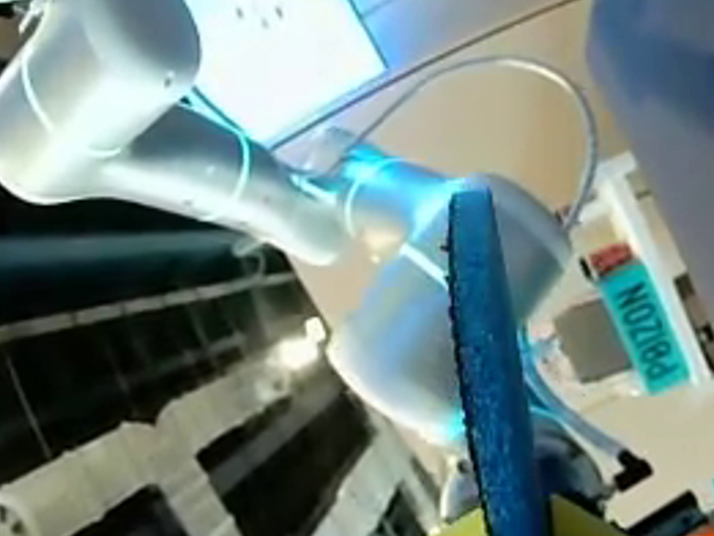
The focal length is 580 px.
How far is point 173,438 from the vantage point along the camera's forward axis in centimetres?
515.3

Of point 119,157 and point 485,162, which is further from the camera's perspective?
point 485,162

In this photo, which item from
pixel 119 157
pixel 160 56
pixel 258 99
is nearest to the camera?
pixel 160 56

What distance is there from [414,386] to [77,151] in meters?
0.300

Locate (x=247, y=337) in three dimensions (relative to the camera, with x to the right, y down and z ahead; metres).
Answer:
(-1.318, 0.798, 6.755)

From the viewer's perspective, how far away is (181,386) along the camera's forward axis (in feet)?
18.344

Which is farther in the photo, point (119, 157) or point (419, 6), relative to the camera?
point (419, 6)

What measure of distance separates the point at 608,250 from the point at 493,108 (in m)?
0.749

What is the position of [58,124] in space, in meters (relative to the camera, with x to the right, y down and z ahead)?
(-0.220, -0.098, 0.367)

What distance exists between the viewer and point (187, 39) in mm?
387

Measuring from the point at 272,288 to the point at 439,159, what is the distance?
540.5 centimetres

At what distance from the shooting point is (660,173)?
768 mm

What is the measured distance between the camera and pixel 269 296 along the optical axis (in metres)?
7.293

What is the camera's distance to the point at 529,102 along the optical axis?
6.713ft

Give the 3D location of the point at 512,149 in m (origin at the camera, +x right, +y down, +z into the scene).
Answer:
(0.577, -0.455, 2.104)

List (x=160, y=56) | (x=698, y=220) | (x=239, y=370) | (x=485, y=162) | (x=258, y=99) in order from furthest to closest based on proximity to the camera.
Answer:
(x=239, y=370) → (x=485, y=162) → (x=258, y=99) → (x=698, y=220) → (x=160, y=56)

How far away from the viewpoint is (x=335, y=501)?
6.751 m

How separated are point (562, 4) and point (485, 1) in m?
0.292

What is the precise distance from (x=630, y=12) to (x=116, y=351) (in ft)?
17.450

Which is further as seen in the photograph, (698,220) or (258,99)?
(258,99)

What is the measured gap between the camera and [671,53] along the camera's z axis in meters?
0.499

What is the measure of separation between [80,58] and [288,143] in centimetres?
194.2

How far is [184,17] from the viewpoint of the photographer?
0.392 m
